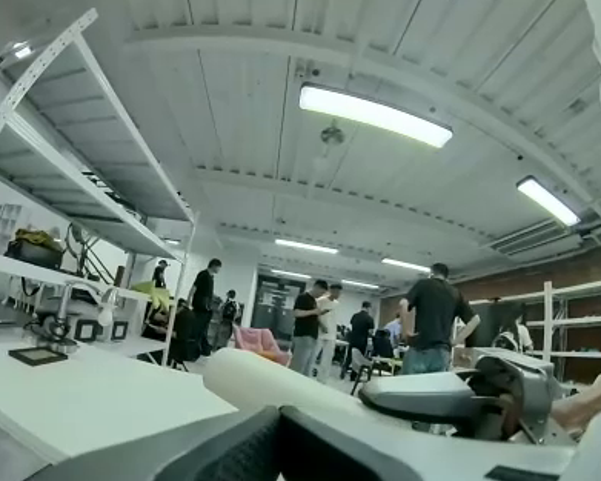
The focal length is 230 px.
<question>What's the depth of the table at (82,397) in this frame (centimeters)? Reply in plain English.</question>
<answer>The z-distance from the camera to the table at (82,397) is 28.7 centimeters.</answer>
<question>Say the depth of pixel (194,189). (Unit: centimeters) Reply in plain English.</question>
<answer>The camera sees pixel (194,189) at a depth of 328.4 centimeters.</answer>
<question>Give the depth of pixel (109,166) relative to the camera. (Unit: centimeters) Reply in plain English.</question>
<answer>The range from the camera to pixel (109,166) is 131.5 centimeters.</answer>
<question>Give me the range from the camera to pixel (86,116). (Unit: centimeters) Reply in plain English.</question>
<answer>The distance between the lens and pixel (86,116) is 88.2 centimeters.</answer>
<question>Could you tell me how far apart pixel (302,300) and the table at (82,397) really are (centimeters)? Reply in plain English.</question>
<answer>Straight-line distance, pixel (302,300) to the table at (82,397): 288.8 centimeters.</answer>
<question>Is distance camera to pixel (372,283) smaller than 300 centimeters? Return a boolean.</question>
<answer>false</answer>
